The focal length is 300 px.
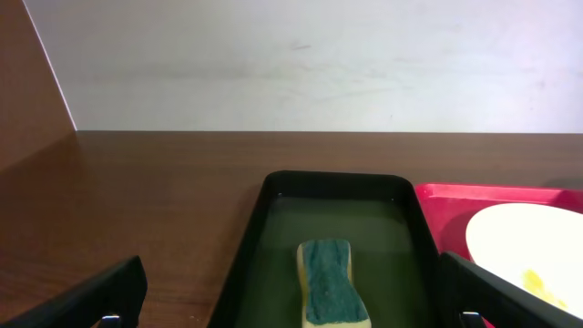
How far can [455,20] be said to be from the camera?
0.51 m

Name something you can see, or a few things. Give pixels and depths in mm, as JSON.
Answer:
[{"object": "sponge", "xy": [330, 282], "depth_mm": 257}]

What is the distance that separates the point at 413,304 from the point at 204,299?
194 millimetres

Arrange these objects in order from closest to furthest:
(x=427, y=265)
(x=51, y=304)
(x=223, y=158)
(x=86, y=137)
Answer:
(x=51, y=304) < (x=427, y=265) < (x=223, y=158) < (x=86, y=137)

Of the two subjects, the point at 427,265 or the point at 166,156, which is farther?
the point at 166,156

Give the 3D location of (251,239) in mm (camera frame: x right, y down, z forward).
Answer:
(-44, 80, 316)

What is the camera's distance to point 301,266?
285 mm

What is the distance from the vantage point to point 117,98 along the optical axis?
63.4 cm

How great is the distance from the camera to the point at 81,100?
643 mm

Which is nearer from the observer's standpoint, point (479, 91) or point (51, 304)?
point (51, 304)

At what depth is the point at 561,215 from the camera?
13.32 inches

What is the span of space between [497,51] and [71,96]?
863 mm

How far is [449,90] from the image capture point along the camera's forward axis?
1.863ft

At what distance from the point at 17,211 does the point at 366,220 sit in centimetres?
48.0

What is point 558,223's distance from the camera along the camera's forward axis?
0.34 meters

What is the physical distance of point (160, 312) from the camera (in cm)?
27.0

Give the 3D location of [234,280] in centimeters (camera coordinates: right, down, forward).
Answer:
(-5.2, 10.2, 26.1)

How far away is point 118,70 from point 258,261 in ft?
1.72
